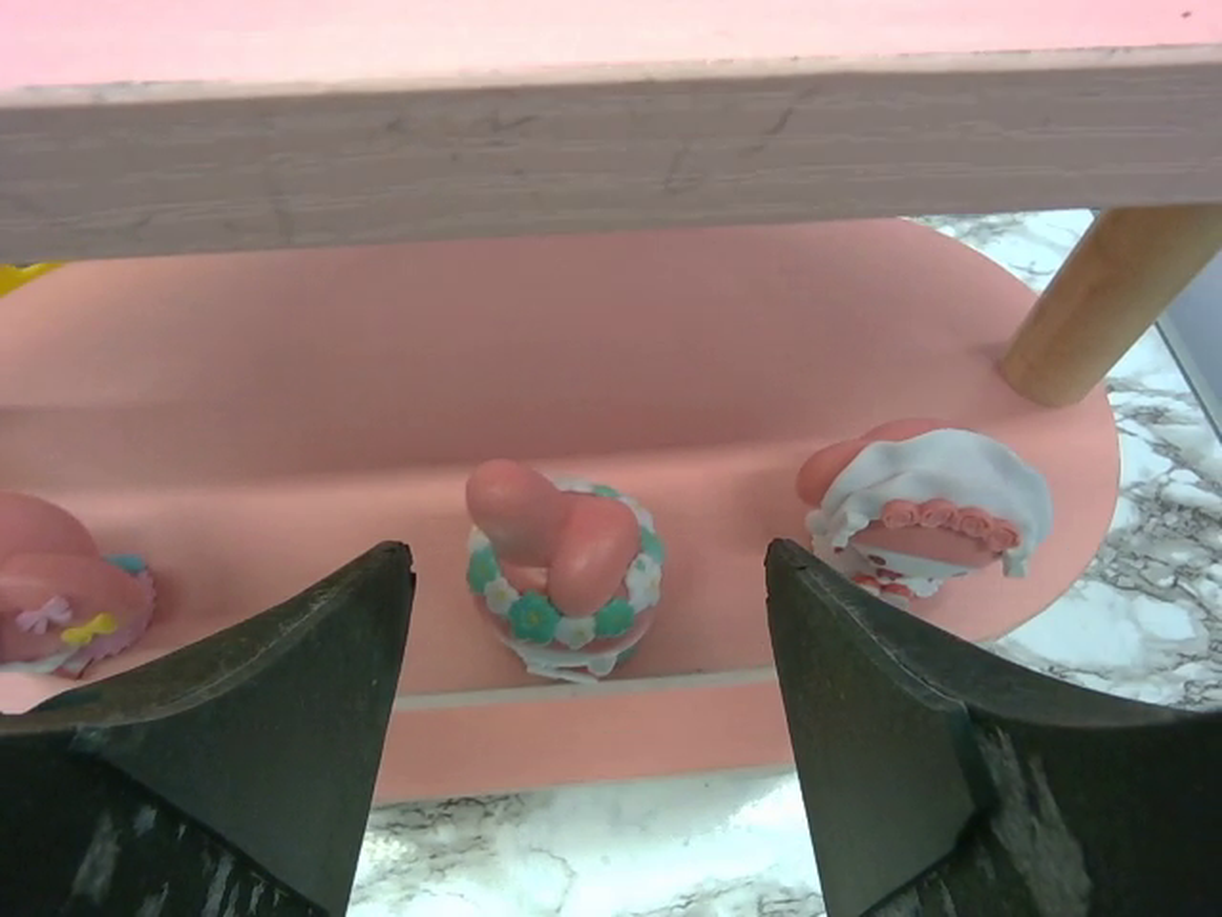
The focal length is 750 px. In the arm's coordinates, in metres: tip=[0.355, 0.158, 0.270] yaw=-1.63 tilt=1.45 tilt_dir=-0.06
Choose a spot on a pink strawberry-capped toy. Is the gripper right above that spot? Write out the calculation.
Pink strawberry-capped toy: at (73, 602)
Going straight down, the gripper lands at: (585, 562)
Offset right in the picture ≈ -0.111 m
Offset up in the picture ≈ -0.003 m
Picture right, in the arm's axes = (cos(yaw), sin(yaw)) = (cos(-1.63), sin(-1.63)) = (-0.059, -0.998)
Picture up, in the arm's axes = (-sin(yaw), cos(yaw)) = (0.998, -0.059)
Move = offset right × picture right + offset up × picture up = -0.111 × (-0.059, -0.998) + (-0.003) × (0.998, -0.059) = (0.004, 0.111) m
Goal = tip + move = (0.355, 0.158) + (0.004, 0.111) = (0.359, 0.269) m
Distance to move = √(0.004² + 0.111²) = 0.111 m
Lined up (within 0.02 m)? 0.111 ≥ 0.02, so no
